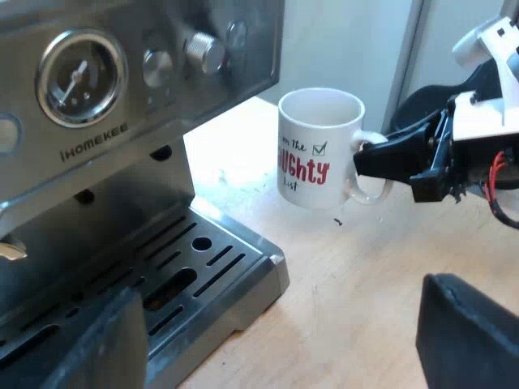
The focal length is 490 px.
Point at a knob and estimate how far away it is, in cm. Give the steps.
Pixel: (204, 50)
Edge pixels: (191, 38), (220, 64)
Size in pixels = √((220 − 191)² + (64 − 38)²) = 39 px
Real size ≈ 2.2 cm
Depth = focal length × real size / size in pixels = 490 × 2.2 / 39 = 27.6 cm
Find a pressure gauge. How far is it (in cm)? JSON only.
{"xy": [79, 77], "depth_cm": 22.4}
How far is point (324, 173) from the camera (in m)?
0.46
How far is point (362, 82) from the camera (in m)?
1.39
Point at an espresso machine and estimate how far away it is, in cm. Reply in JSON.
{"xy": [122, 89], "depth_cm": 24.3}
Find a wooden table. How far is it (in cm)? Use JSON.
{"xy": [365, 284], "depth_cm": 51.0}
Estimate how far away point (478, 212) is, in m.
0.60
